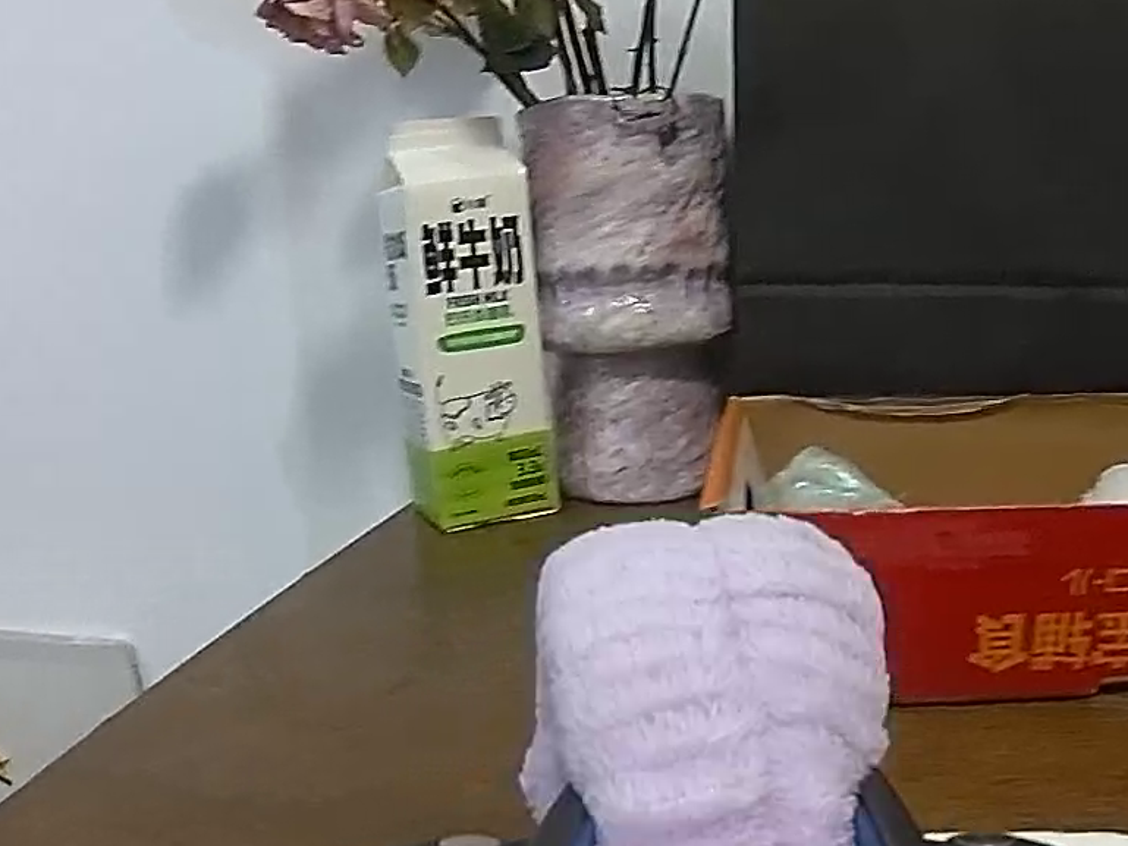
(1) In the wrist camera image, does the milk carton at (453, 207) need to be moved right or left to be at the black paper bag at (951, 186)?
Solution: right
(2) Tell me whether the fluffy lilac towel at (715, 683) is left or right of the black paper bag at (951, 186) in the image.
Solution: left
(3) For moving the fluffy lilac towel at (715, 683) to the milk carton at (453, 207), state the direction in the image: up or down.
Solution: up
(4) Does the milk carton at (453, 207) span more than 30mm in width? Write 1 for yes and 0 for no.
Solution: 1
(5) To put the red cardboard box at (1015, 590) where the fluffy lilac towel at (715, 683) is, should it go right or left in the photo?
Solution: left
